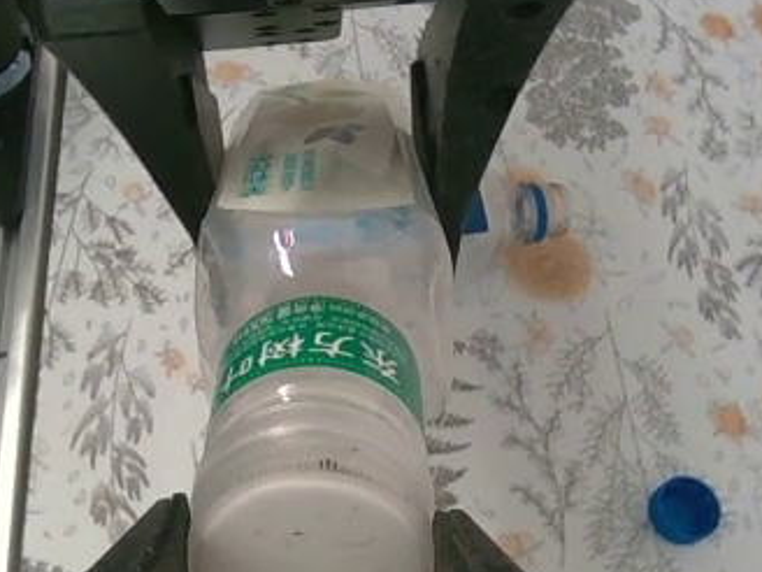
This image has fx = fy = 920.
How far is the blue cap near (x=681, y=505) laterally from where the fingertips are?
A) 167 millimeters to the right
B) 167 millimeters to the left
A
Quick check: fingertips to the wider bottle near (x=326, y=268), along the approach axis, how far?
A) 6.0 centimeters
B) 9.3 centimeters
A
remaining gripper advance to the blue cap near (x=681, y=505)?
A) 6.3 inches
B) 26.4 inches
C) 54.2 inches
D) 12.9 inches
A
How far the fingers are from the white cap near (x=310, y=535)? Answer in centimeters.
1.2 centimeters
